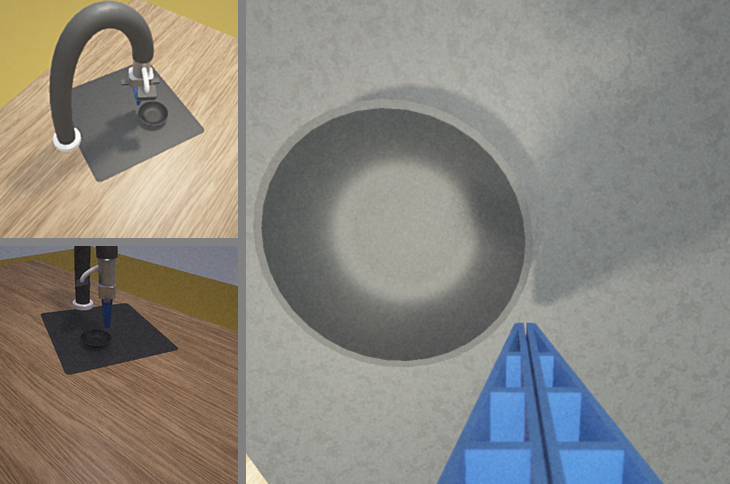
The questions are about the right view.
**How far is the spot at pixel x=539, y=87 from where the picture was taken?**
15.8cm

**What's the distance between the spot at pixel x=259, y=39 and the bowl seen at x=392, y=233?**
9.0cm

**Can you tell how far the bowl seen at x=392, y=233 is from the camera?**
17.0cm

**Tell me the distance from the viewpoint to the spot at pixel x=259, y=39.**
15.6cm

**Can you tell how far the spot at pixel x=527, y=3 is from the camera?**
15.0cm

